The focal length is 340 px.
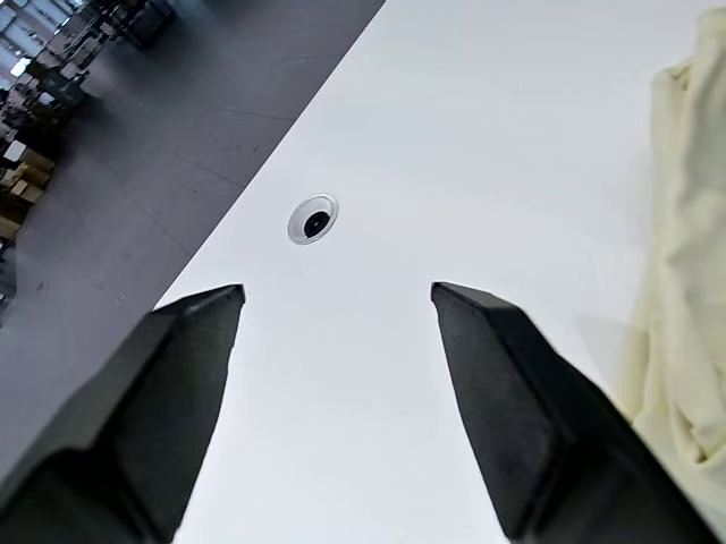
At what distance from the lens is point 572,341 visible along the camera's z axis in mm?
202

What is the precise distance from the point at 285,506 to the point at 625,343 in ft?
0.79

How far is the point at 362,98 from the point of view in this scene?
433mm

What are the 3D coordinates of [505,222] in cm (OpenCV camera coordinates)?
(10.8, -5.0, 26.0)

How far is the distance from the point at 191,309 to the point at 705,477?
0.701 ft

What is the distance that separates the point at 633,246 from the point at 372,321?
18.0cm

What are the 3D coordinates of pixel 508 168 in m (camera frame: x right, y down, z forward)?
(0.119, -0.098, 0.281)

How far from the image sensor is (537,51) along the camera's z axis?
12.83 inches

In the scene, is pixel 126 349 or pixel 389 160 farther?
pixel 389 160

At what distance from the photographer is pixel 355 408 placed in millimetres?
253

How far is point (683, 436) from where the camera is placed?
157mm

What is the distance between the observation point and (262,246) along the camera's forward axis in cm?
39.5

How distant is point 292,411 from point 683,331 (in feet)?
0.84

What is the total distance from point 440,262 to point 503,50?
0.25 m

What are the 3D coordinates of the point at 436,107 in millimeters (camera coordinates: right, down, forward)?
(76, -189, 357)

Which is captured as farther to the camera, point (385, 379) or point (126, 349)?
point (385, 379)

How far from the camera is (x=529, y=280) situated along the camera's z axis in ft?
0.76

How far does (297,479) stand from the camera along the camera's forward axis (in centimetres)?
25.1

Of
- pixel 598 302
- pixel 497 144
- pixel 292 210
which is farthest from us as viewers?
pixel 292 210

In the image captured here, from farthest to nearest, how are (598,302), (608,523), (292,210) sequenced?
1. (292,210)
2. (598,302)
3. (608,523)

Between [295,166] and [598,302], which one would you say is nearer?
[598,302]

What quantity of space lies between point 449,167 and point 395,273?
0.11m

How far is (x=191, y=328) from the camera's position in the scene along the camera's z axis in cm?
7.2
